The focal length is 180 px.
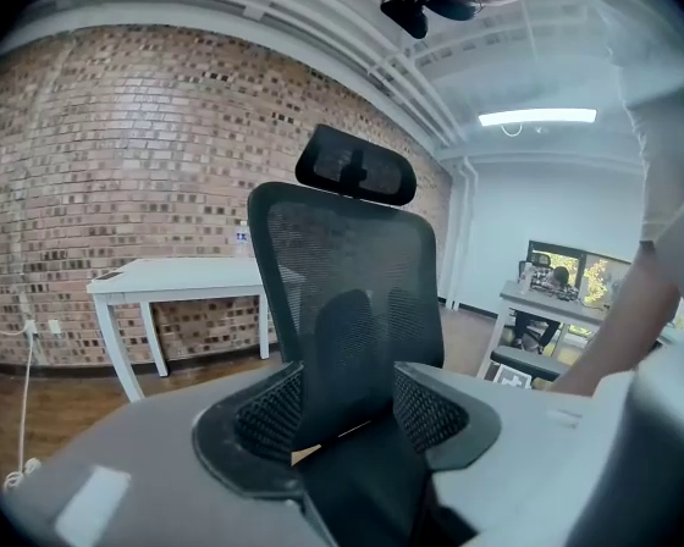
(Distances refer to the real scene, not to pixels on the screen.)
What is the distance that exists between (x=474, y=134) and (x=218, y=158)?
3.004 m

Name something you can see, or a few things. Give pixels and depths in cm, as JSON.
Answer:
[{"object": "backrest", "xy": [346, 276], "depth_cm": 36.9}]

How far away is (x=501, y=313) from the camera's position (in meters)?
0.847

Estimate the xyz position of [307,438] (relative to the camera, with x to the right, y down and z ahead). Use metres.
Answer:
(-0.071, 0.327, 0.287)

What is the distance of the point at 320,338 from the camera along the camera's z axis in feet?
1.045

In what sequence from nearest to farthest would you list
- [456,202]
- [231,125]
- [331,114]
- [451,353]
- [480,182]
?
[231,125] < [331,114] < [451,353] < [480,182] < [456,202]

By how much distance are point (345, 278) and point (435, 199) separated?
9.263 feet

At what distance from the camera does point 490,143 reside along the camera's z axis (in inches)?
68.15

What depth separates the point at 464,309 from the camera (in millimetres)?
2655

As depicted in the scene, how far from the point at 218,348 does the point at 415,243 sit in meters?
1.361

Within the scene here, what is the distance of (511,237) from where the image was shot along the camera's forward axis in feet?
7.014

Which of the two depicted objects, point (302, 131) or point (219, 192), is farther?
point (302, 131)

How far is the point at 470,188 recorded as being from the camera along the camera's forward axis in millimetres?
2439

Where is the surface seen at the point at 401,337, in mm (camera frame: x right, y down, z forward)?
(136, 148, 397)

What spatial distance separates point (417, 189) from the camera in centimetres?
217.1

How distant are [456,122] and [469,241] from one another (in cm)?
171.6

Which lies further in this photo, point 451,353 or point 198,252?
point 451,353

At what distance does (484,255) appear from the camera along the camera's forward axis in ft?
7.952
